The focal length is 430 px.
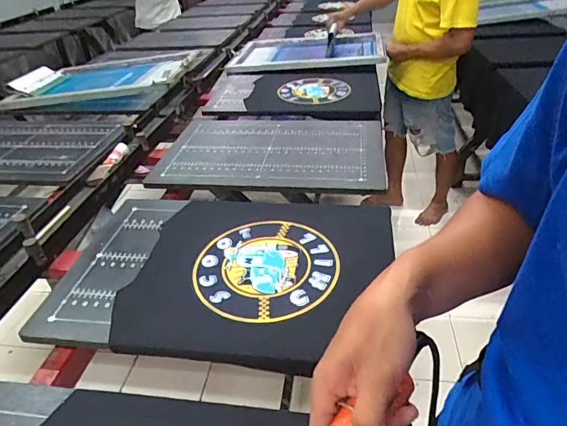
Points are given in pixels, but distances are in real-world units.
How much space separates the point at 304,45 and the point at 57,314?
1.925 meters

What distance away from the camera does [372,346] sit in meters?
0.304

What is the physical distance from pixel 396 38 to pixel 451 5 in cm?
27.4

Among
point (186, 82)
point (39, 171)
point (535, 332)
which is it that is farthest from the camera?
point (186, 82)

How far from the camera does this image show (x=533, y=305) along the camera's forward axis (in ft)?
1.018

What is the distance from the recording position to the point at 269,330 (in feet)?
2.189

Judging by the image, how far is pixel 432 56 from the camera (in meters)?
1.826

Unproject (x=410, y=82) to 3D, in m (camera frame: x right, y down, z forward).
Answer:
(0.570, -0.587, 1.909)

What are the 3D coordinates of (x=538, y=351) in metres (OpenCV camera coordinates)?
(0.189, 0.102, 0.316)

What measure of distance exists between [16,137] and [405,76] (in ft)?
5.121

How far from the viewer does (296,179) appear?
42.10 inches

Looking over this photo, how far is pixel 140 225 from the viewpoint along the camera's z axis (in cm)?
92.6

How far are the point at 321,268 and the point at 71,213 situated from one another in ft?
1.992

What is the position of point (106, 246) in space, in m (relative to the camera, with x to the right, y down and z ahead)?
(-0.362, 0.069, 0.872)

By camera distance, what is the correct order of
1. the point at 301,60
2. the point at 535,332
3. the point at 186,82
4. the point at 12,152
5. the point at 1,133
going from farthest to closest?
1. the point at 301,60
2. the point at 186,82
3. the point at 1,133
4. the point at 12,152
5. the point at 535,332

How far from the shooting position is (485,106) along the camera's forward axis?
1760mm

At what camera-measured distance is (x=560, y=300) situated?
282 millimetres

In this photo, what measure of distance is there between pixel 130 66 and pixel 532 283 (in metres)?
2.023

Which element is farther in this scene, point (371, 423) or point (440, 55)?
point (440, 55)

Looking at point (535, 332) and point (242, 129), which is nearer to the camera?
point (535, 332)

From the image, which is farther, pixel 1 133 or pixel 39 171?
pixel 1 133

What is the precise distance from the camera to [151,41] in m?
2.672

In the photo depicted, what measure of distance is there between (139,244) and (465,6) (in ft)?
4.826
